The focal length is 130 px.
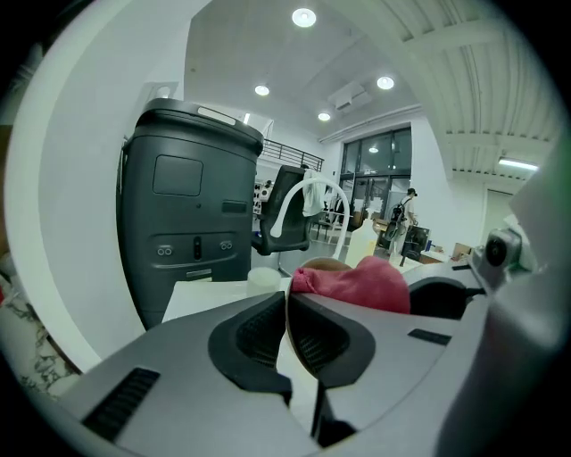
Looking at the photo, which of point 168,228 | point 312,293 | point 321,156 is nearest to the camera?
point 312,293

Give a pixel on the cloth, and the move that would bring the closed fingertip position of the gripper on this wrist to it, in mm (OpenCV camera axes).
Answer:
(362, 285), offset (47, -13, -26)

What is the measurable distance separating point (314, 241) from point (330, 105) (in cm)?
557.0

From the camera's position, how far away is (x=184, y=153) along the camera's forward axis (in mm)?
350

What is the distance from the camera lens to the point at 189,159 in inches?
14.49

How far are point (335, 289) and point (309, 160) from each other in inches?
294.30

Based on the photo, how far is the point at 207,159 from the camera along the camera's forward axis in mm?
410

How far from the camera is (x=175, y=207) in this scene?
1.229ft

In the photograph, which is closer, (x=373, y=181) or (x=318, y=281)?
(x=318, y=281)

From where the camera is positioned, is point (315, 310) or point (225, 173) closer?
point (315, 310)

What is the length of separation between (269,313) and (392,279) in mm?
86

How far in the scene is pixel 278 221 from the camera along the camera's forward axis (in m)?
0.354

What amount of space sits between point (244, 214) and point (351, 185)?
6.796 meters

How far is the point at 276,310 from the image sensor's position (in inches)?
3.58

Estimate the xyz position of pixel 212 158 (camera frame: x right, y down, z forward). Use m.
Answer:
(-0.261, -0.253, 0.424)

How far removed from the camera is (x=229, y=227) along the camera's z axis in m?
0.539

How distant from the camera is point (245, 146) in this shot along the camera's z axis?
0.508 meters

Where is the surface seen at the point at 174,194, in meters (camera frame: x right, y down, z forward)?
(-0.362, -0.112, 0.363)
